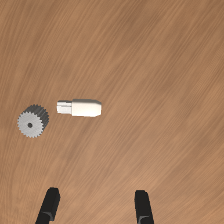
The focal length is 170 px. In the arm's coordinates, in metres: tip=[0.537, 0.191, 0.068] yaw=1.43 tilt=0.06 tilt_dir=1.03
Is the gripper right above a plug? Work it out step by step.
Plug: at (79, 107)
Where the gripper would land: (97, 140)
Error right in the image ~ -0.016 m
Error up in the image ~ 0.045 m
Image right, in the arm's axes = (cos(yaw), sin(yaw)) = (cos(1.43), sin(1.43)) = (0.140, 0.990)
Image up, in the arm's axes = (-sin(yaw), cos(yaw)) = (-0.990, 0.140)
Move = error right * image right + error up * image up = -0.016 * (0.140, 0.990) + 0.045 * (-0.990, 0.140) = (-0.047, -0.010) m
Target = tip + move = (0.537, 0.191) + (-0.047, -0.010) = (0.490, 0.181) m
Distance to move = sqrt((-0.047)**2 + (-0.010)**2) = 0.048 m
Lined up (within 0.02 m)? 0.048 >= 0.02, so no
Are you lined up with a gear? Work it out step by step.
Gear: at (34, 118)
Where the gripper would land: (97, 140)
Error right in the image ~ -0.061 m
Error up in the image ~ 0.040 m
Image right, in the arm's axes = (cos(yaw), sin(yaw)) = (cos(1.43), sin(1.43)) = (0.140, 0.990)
Image up, in the arm's axes = (-sin(yaw), cos(yaw)) = (-0.990, 0.140)
Move = error right * image right + error up * image up = -0.061 * (0.140, 0.990) + 0.040 * (-0.990, 0.140) = (-0.048, -0.055) m
Target = tip + move = (0.537, 0.191) + (-0.048, -0.055) = (0.489, 0.136) m
Distance to move = sqrt((-0.048)**2 + (-0.055)**2) = 0.073 m
Lined up (within 0.02 m)? 0.073 >= 0.02, so no
